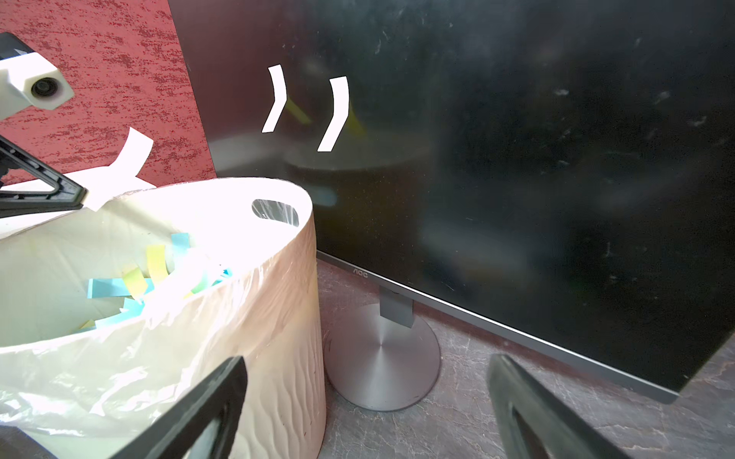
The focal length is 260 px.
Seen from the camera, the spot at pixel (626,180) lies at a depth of 17.6cm.
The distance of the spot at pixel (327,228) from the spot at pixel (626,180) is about 29.4cm.
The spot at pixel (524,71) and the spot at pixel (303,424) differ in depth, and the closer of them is the spot at pixel (524,71).
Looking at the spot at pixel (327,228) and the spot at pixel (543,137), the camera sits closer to the spot at pixel (543,137).
